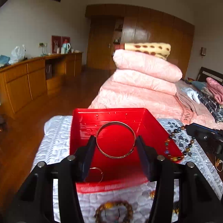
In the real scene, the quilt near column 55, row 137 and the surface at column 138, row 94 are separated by 0.685 m, point to point.
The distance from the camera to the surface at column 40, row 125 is 1.007 m.
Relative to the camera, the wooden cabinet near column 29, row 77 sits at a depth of 1.082 m.
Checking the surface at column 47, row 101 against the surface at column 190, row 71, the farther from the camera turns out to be the surface at column 190, row 71.
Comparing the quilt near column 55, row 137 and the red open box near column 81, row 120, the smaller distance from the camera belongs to the quilt.
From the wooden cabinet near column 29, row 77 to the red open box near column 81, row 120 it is 1.380 m.
